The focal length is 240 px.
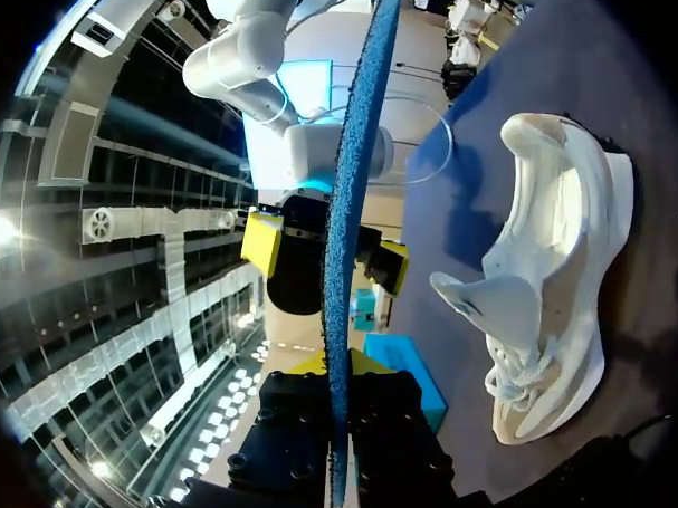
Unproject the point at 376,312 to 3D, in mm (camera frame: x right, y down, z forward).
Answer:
(307, 470, 1858)

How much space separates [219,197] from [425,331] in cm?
528.7

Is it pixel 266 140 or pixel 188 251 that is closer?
pixel 266 140

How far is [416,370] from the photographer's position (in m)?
0.492

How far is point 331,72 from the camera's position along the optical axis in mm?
1221

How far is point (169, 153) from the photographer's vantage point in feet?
10.333

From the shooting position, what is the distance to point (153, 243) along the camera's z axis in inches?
125.04

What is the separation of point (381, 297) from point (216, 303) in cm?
441.2

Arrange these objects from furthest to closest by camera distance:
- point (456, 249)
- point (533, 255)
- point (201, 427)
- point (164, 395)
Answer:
point (201, 427) → point (164, 395) → point (456, 249) → point (533, 255)

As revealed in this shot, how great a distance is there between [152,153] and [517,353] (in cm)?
458.0

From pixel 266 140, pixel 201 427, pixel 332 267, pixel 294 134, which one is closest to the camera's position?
pixel 332 267

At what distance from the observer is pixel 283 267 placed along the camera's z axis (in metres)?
0.212

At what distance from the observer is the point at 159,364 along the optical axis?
3.153m

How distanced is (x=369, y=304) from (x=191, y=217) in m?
3.827

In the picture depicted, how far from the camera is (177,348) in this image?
355.3cm

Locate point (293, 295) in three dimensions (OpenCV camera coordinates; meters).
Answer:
(-0.044, 0.040, 0.222)

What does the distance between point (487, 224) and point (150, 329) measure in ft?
14.713

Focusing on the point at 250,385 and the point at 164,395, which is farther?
the point at 250,385

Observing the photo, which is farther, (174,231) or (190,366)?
(190,366)

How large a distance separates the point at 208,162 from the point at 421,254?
5044 mm

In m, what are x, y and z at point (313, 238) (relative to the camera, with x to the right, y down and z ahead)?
(-0.022, -0.013, 0.197)

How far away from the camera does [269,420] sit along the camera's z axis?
2.41 inches

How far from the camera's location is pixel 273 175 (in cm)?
178.4
